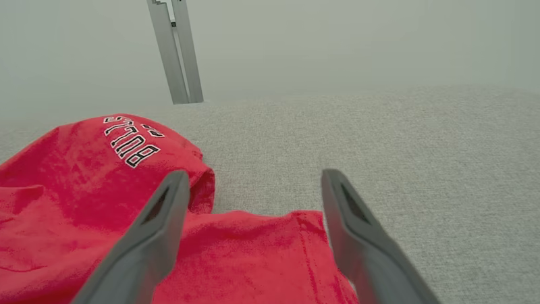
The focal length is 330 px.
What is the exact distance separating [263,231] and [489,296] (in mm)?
139

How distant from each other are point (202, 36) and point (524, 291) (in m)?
0.677

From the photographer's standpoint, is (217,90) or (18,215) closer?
(18,215)

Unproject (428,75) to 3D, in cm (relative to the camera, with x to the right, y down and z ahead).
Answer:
(35.0, -17.0, 76.9)

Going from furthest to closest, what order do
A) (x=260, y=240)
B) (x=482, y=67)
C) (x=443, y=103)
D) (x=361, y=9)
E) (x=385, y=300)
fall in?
(x=482, y=67)
(x=361, y=9)
(x=443, y=103)
(x=260, y=240)
(x=385, y=300)

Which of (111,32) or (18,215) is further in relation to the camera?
(111,32)

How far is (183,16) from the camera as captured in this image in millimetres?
692

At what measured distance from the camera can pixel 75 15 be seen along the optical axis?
682 millimetres

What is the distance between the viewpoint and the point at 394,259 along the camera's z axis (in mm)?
76

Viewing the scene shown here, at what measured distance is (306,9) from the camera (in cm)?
68.9

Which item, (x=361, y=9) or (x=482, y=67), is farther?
(x=482, y=67)

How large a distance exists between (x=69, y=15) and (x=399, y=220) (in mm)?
762

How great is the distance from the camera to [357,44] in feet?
2.394

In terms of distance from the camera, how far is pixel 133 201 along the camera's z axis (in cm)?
23.8

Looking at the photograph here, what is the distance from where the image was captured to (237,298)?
0.198m

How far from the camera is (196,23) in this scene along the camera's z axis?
699mm

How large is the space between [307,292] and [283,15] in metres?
0.614

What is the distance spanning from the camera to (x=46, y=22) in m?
0.686

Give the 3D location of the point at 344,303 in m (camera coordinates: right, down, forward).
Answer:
(0.042, 0.086, 0.193)

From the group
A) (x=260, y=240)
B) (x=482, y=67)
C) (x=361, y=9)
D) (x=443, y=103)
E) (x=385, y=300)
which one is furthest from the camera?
(x=482, y=67)

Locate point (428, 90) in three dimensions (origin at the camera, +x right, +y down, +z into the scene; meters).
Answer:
(0.212, -0.082, 0.466)

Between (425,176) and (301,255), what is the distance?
14.1 centimetres

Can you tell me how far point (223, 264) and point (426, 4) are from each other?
692 millimetres
